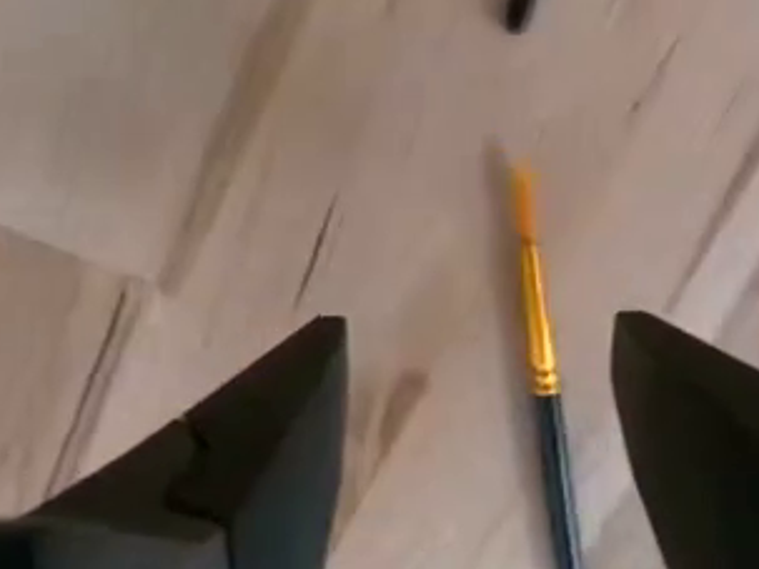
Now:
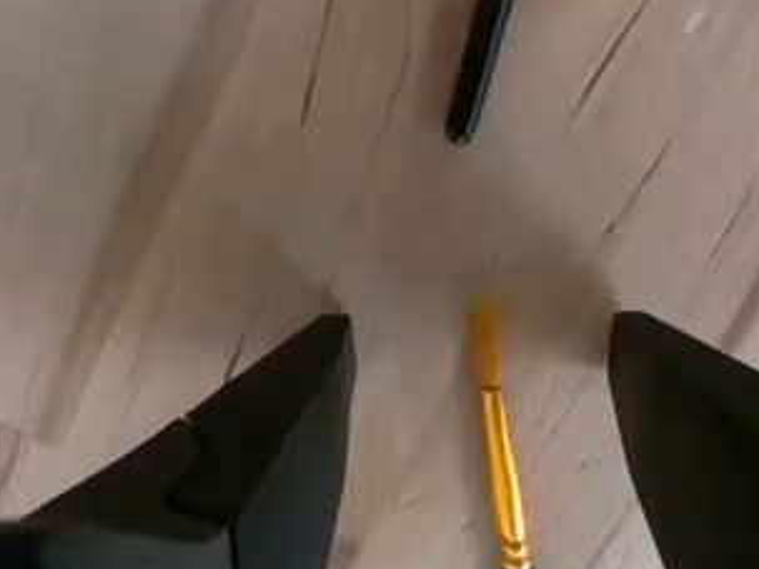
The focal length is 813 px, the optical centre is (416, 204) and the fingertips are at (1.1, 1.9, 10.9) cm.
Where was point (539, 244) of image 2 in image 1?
[579, 116]
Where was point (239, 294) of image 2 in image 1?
[334, 160]
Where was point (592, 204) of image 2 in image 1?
[620, 85]
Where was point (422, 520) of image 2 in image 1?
[476, 353]
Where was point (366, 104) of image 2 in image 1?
[442, 1]
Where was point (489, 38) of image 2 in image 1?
out of view
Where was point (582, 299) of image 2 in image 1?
[608, 165]
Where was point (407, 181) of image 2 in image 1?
[472, 65]
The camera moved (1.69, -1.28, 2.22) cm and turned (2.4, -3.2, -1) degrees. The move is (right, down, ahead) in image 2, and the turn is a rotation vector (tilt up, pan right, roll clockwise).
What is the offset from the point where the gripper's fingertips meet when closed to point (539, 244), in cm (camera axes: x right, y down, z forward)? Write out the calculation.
Same point in image 1: (579, 116)
Lens distortion: small
With the camera's turn undone = (579, 116) rotated by (-2.4, 3.2, 1) degrees = (627, 153)
Shift in y = 153 - 244 = -91 px
Pixels from centre = 153 - 204 = -51 px
Depth = (focal length × move down - pixels from centre × move ahead) / shift = (813 × (-1.28) - (-51) × 2.22) / (-91) = (-1040.64 - (-113.22)) / (-91) = -927.42 / (-91) = 10.2 cm
Right of the camera = (x - centre x) × depth / focal length = (539 - 416) × 10.2 / 813 = 1.5 cm
Down from the camera = (y - centre y) × depth / focal length = (244 - 204) × 10.2 / 813 = 0.5 cm
From the fingertips = (right, down, depth) - fingertips = (1.5, 0.5, 10.2) - (1.1, 1.9, 10.9) = (0.4, -1.4, -0.7) cm
Between the fingers? maybe
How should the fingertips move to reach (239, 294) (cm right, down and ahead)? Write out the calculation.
Same point in image 1: (334, 160)
Lens distortion: small
With the camera's turn undone = (334, 160) rotated by (-2.4, 3.2, 1) degrees = (380, 193)
Shift in x = 380 - 239 = 141 px
Pixels from centre = 380 - 416 = -36 px
Depth = (focal length × move right - pixels from centre × move ahead) / shift = (813 × 1.69 - (-36) × 2.22) / 141 = (1373.97 - (-79.92)) / 141 = 1453.89 / 141 = 10.3 cm
Right of the camera = (x - centre x) × depth / focal length = (239 - 416) × 10.3 / 813 = -2.2 cm
Down from the camera = (y - centre y) × depth / focal length = (294 - 204) × 10.3 / 813 = 1.1 cm
From the fingertips = (right, down, depth) - fingertips = (-2.2, 1.1, 10.3) - (1.1, 1.9, 10.9) = (-3.3, -0.8, -0.6) cm
Between the fingers? maybe
